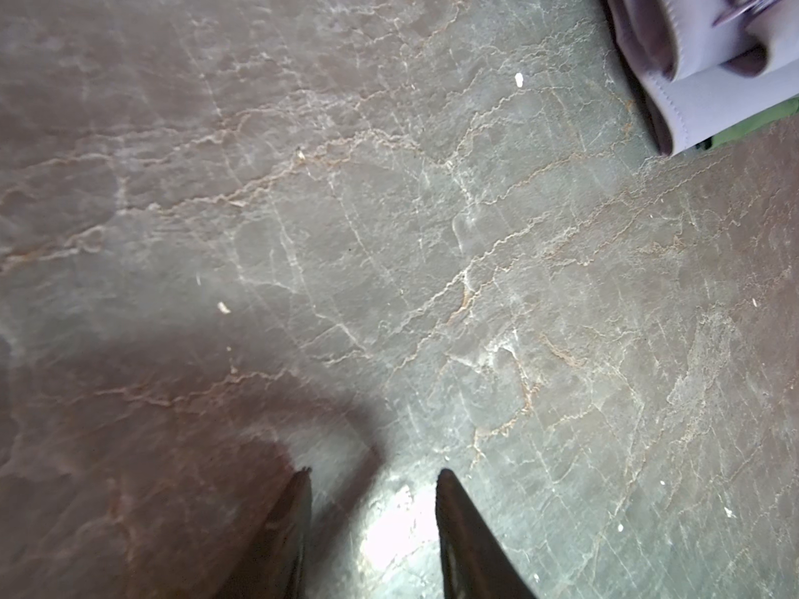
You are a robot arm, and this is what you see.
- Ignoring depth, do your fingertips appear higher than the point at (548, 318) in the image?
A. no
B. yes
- A
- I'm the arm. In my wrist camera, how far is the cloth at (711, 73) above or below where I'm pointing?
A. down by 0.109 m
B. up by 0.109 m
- B
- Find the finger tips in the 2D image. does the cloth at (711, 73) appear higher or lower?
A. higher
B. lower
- A
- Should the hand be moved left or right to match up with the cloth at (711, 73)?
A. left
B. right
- B
